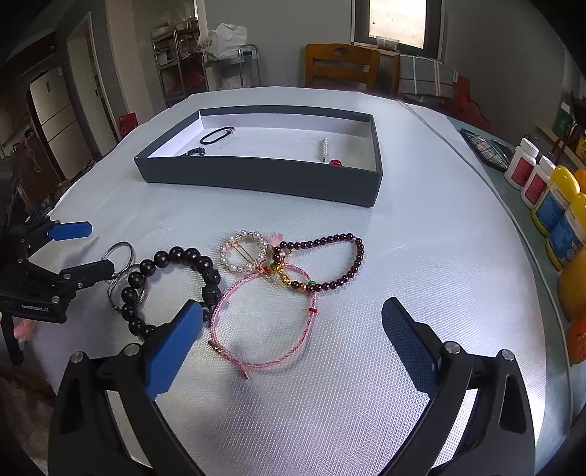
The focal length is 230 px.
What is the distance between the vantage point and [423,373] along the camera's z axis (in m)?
0.061

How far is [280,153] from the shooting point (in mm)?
274

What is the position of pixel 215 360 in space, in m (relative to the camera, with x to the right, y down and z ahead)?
(-0.048, 0.077, 0.124)

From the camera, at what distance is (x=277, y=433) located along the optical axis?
0.094 meters

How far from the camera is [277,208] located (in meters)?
0.211

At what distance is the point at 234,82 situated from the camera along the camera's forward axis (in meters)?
1.003

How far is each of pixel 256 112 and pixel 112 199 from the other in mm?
258

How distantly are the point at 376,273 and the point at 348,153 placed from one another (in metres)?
0.176

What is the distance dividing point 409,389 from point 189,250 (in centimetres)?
18.8

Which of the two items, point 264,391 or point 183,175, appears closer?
point 264,391

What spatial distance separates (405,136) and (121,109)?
2.579m

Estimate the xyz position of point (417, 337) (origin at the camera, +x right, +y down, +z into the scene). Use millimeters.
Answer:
(48, 37, 70)

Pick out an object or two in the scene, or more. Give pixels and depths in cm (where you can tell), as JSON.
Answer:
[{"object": "pink braided cord bracelet", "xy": [263, 318]}, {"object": "white textured table cover", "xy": [421, 256], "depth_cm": 17.0}, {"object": "large black round-bead bracelet", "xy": [169, 278]}]

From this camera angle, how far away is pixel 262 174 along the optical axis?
0.208m

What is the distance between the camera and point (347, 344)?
0.130 meters

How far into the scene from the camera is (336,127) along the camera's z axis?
30.6 cm

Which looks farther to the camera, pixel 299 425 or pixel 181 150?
pixel 181 150

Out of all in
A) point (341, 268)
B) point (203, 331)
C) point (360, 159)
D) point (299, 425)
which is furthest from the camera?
point (360, 159)
